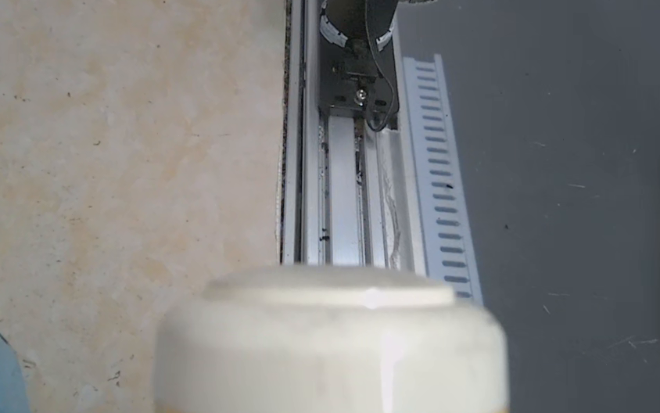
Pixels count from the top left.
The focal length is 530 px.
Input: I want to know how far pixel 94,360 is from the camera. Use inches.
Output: I'd say 12.3 inches.
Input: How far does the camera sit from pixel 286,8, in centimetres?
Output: Approximately 50.0 centimetres.
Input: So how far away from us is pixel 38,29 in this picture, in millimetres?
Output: It's about 425 millimetres away.
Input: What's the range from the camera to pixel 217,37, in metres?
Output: Roughly 0.461 metres.
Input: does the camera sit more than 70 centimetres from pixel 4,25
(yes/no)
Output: no
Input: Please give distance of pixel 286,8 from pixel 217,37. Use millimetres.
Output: My estimate is 80 millimetres.
